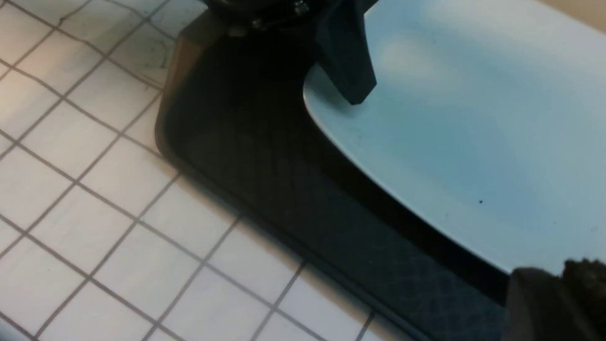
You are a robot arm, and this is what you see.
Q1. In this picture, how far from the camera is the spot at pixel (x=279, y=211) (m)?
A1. 0.347 metres.

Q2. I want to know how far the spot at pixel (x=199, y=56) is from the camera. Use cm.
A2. Looks like 36.8 centimetres.

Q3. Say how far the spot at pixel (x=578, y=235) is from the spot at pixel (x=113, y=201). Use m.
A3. About 0.284 metres apart.

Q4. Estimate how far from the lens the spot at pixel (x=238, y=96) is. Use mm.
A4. It's 387 millimetres away.

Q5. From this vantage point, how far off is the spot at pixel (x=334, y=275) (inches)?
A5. 12.5 inches.

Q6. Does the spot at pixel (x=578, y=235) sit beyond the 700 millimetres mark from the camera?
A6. No

